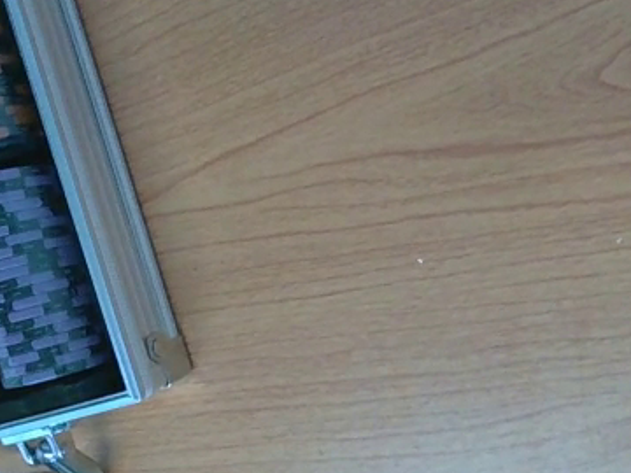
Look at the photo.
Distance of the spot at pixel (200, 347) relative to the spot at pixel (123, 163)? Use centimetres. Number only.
7.0
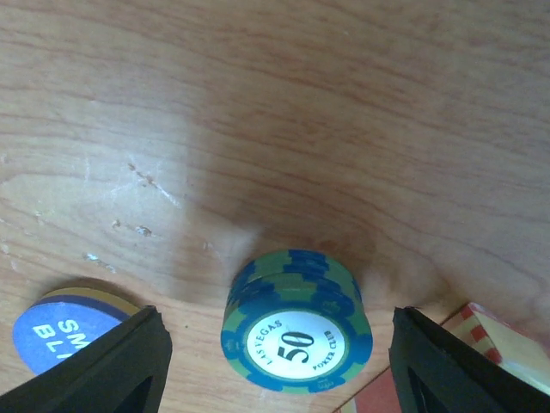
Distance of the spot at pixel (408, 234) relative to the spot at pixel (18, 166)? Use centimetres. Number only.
10.4
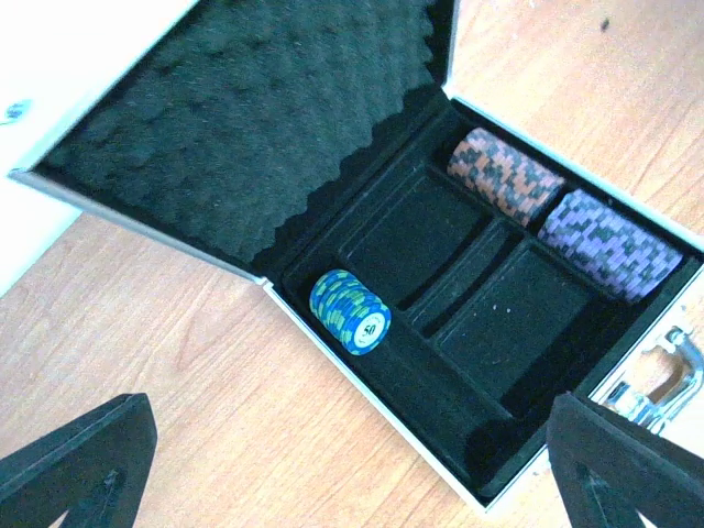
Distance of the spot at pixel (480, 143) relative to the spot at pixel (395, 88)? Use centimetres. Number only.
6.9
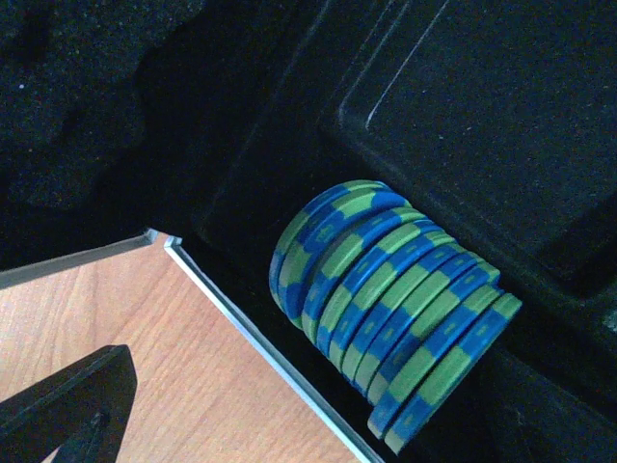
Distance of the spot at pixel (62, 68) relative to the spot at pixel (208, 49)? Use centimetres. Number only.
2.9
